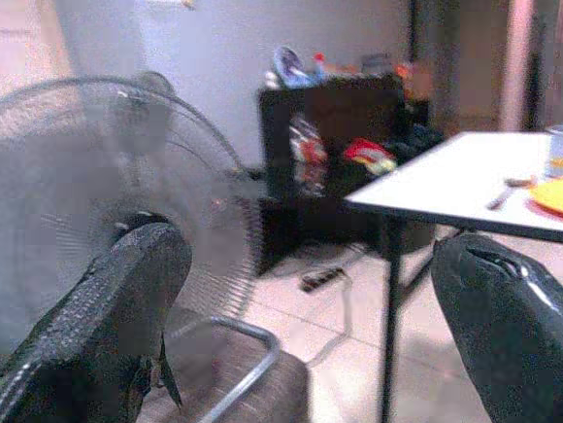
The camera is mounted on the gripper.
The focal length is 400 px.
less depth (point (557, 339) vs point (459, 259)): point (557, 339)
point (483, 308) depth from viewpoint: 77 mm
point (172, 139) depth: 375 mm
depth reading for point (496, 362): 72 mm
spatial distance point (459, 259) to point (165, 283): 63 mm
